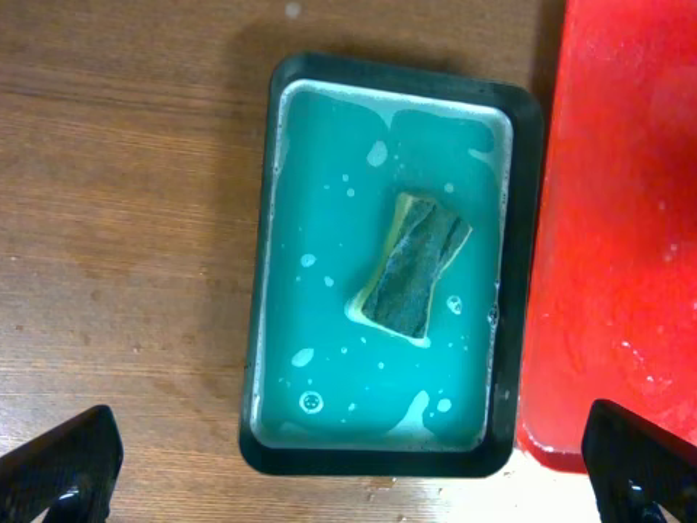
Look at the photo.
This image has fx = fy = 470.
**Compute the depth of point (539, 183) in camera coordinates. Measure in inches.**
13.5 in

**Can you tell how far point (119, 185) is from the camera? Measure in inches.**
12.5 in

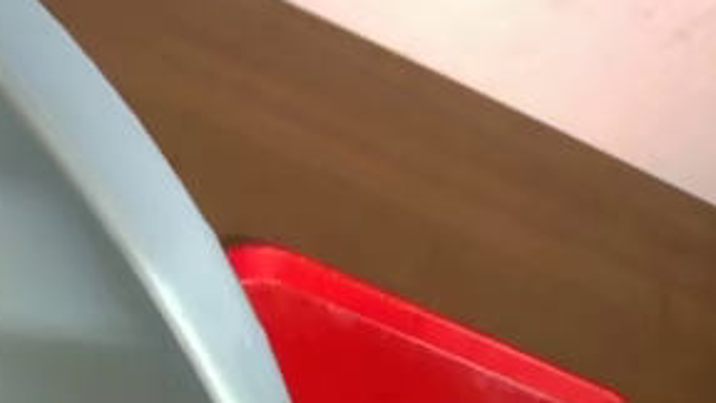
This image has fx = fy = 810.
**Compute the depth of point (277, 302) in camera coordinates. Measure in inches.**
17.7 in

**Can you tell how far point (478, 297) is from the camera? Measure in inches.**
20.6 in

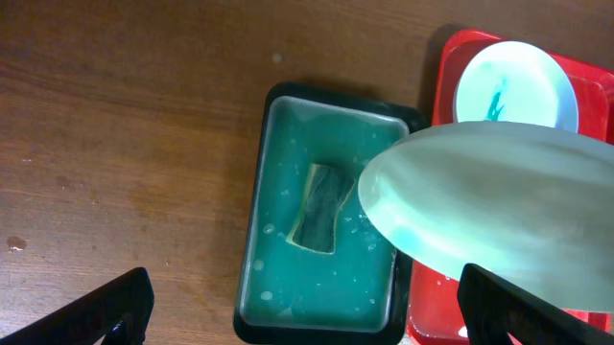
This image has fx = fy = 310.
**Compute the depth of point (511, 253) in camera coordinates. Measure in inches.**
8.5 in

**Can you tell how far point (7, 197) is from the camera? Measure in inches.**
11.9 in

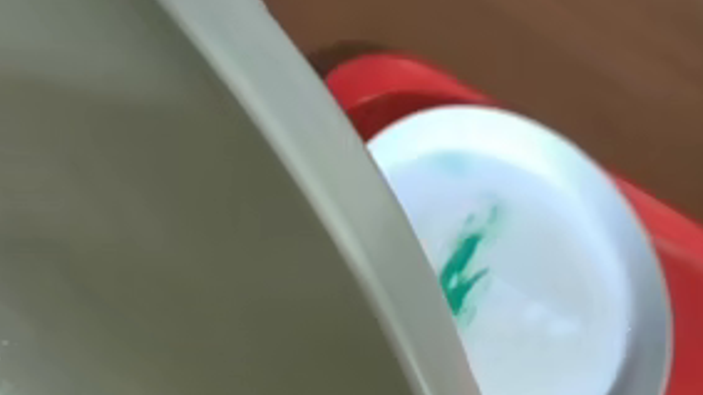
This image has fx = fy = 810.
**Compute the depth of point (624, 28) in camera coordinates. Measure in inches.**
20.3 in

**Can you tell how far point (70, 135) is from the camera? Measure in inches.**
4.2 in

